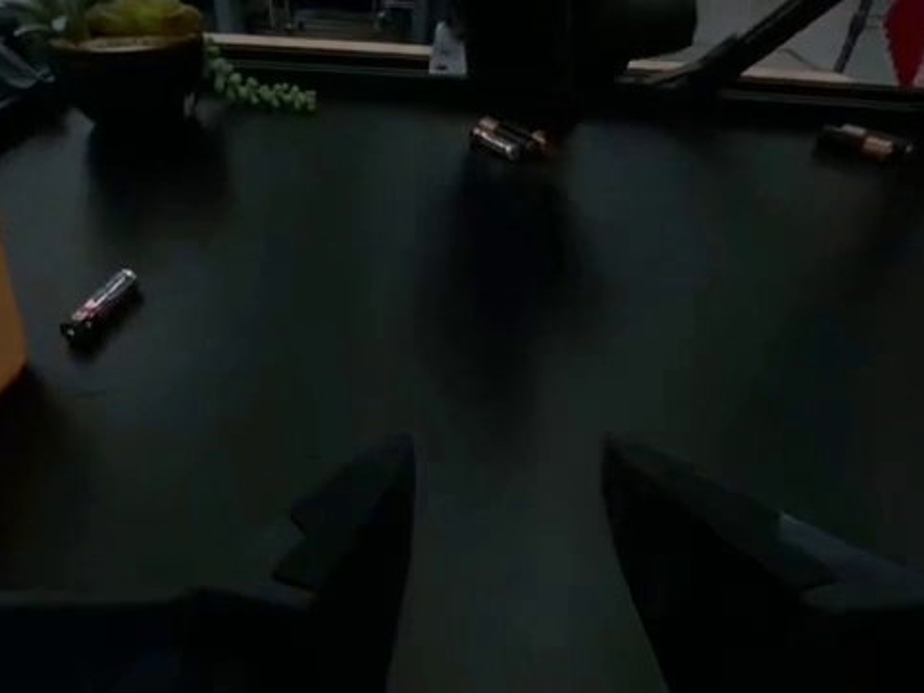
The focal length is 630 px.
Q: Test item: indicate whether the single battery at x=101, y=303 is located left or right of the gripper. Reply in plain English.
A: The side of the gripper that the single battery at x=101, y=303 is on is the left.
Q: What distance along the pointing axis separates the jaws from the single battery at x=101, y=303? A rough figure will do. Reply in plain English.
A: Along the tool axis, the single battery at x=101, y=303 sits beyond the tool tip by 6 inches.
